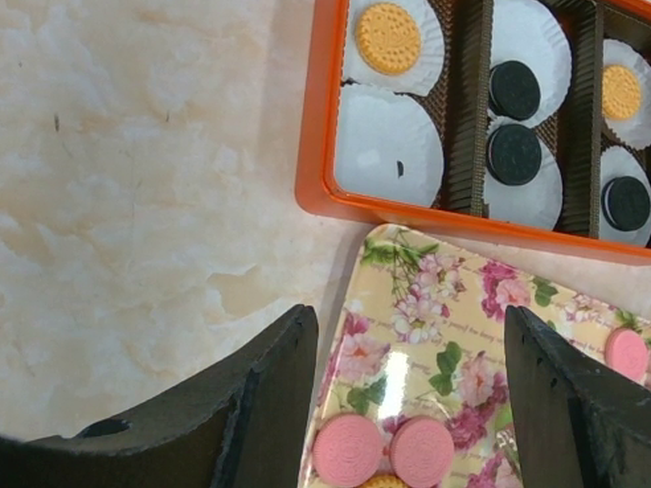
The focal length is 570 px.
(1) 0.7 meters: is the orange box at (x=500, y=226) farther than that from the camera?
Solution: No.
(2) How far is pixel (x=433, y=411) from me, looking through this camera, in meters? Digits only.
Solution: 0.380
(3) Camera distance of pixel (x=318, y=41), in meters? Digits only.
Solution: 0.365
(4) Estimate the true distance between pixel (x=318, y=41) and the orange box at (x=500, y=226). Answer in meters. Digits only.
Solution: 0.165
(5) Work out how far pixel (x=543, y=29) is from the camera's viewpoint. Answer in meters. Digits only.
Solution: 0.427
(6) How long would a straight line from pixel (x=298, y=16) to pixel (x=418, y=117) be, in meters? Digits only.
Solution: 0.103
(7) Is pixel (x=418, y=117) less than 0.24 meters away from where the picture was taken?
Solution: No.
